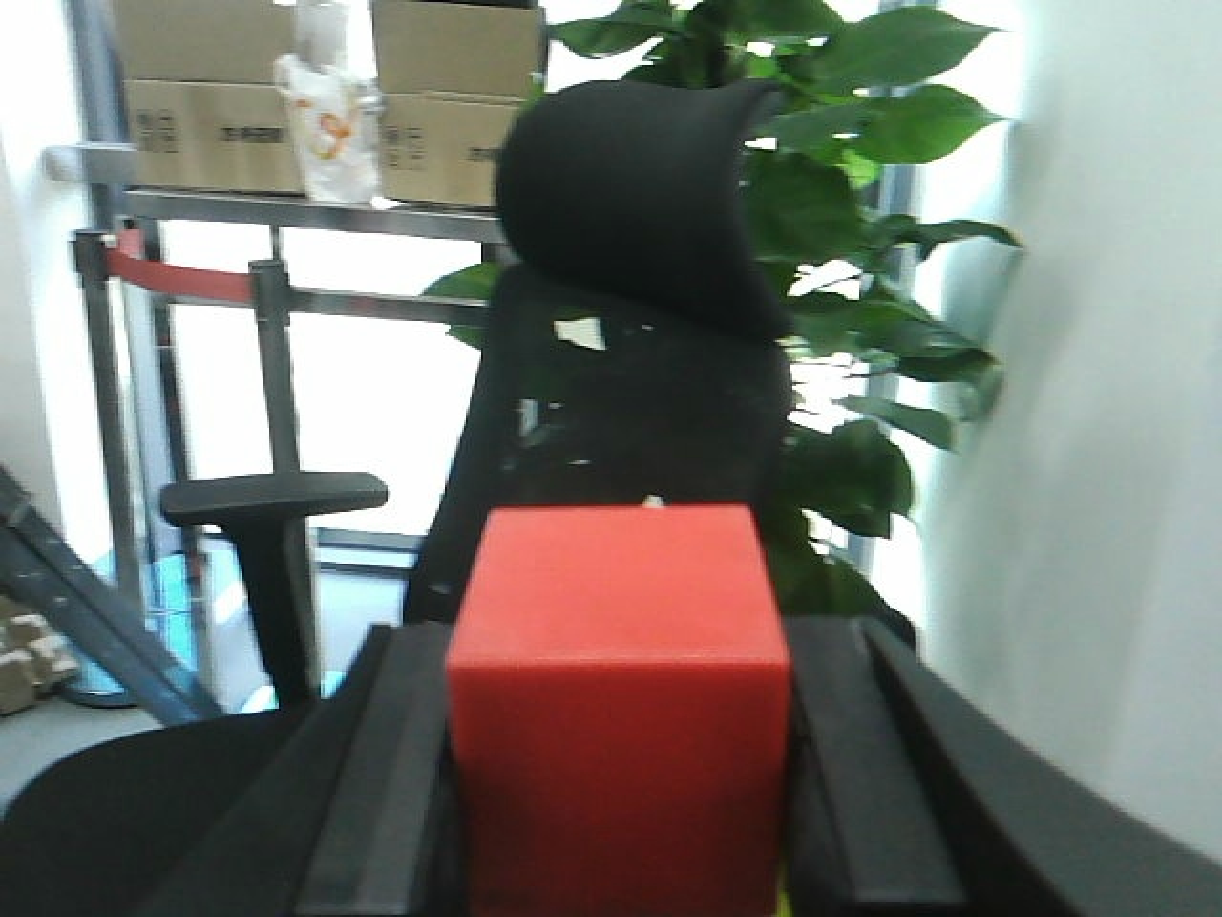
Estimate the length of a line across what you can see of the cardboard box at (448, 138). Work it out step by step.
Physical size ≈ 15.2 cm
Opposite edges: (443, 202), (452, 95)
Size in pixels = √((452 - 443)² + (202 - 95)²) = 107 px
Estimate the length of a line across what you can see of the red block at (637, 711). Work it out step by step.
Physical size ≈ 3.0 cm
Opposite edges: (451, 711), (787, 711)
Size in pixels = 787 - 451 = 336 px
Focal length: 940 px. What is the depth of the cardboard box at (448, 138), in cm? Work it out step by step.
Distance from the camera = focal length · physical size / size in pixels = 940 · 15.2 / 107 = 133.5 cm
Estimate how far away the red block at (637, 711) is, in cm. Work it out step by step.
Distance from the camera = focal length · physical size / size in pixels = 940 · 3.0 / 336 = 8.4 cm
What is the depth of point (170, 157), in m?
1.423
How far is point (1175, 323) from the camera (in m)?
0.902
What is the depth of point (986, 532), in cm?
133.5
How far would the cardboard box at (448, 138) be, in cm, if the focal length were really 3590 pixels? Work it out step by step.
Distance from the camera = focal length · physical size / size in pixels = 3590 · 15.2 / 107 = 510.0 cm
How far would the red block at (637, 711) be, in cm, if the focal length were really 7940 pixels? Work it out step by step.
Distance from the camera = focal length · physical size / size in pixels = 7940 · 3.0 / 336 = 70.9 cm
